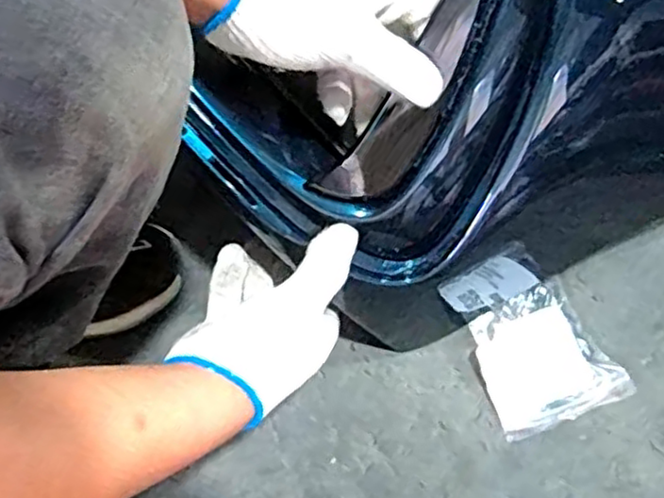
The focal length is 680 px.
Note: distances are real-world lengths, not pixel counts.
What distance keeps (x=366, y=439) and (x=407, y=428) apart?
0.034 m

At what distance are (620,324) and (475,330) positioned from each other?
0.411 ft

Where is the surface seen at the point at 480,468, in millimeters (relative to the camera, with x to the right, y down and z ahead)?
(115, 169, 530)

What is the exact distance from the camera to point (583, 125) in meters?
0.586

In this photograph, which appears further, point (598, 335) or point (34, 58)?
point (598, 335)

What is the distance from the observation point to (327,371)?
22.26 inches

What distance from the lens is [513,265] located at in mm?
584

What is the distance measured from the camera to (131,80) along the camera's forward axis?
23.4cm

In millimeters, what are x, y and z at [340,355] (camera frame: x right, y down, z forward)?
(7, 88, 572)

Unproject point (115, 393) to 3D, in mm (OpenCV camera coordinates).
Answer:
(-105, 70, 335)

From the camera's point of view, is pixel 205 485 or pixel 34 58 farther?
pixel 205 485

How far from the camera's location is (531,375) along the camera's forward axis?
1.814ft

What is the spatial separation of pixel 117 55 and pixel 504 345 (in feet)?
1.390

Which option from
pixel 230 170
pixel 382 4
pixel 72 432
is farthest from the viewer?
pixel 230 170

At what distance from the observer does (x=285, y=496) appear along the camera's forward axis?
535mm

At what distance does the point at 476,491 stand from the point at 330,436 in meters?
0.119

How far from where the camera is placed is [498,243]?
1.915 ft

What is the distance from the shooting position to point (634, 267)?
0.597m

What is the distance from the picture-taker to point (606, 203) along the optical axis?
607 millimetres

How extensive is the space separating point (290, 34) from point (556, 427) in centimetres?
37.1

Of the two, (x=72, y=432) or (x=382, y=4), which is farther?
(x=382, y=4)

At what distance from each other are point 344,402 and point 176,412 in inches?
8.91

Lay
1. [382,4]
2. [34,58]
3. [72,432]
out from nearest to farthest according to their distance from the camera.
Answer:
1. [34,58]
2. [72,432]
3. [382,4]
